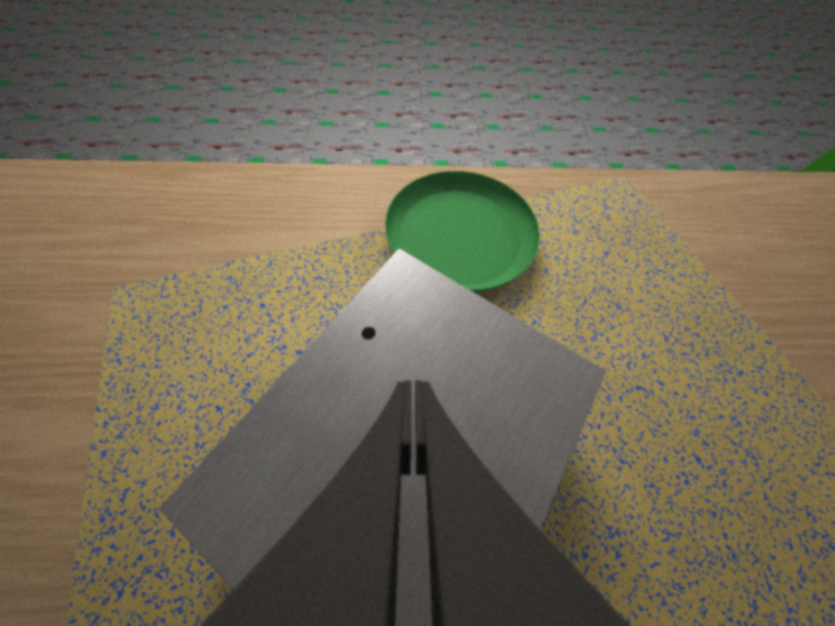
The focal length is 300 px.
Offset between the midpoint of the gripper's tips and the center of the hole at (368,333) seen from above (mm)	55 millimeters
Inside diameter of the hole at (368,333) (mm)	9 millimeters
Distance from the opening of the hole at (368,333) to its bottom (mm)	12 millimeters
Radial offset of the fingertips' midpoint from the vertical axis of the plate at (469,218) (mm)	200 millimeters
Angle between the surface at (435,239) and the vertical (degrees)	90°
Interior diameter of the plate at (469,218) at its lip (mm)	152 millimeters
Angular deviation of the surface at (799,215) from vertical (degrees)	90°
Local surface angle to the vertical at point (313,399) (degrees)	90°
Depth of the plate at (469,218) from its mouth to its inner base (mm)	16 millimeters
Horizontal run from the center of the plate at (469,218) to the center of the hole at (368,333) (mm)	163 millimeters
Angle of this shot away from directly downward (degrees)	27°
